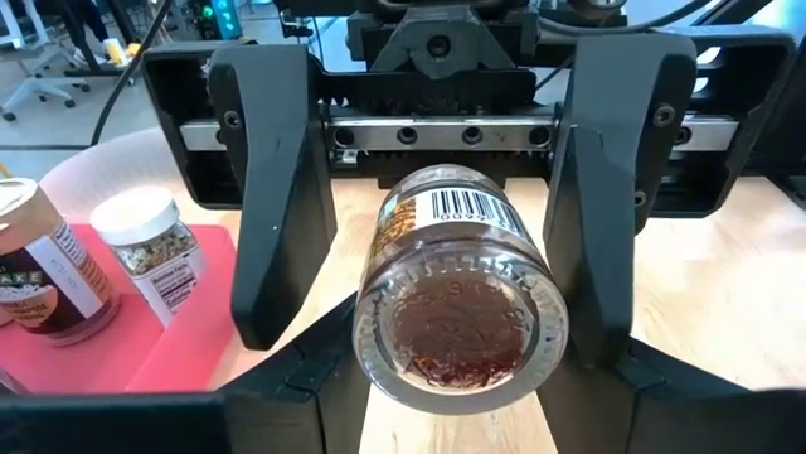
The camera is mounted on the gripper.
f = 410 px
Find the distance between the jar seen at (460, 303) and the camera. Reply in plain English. The camera is separated from the jar seen at (460, 303) by 6.8 centimeters.
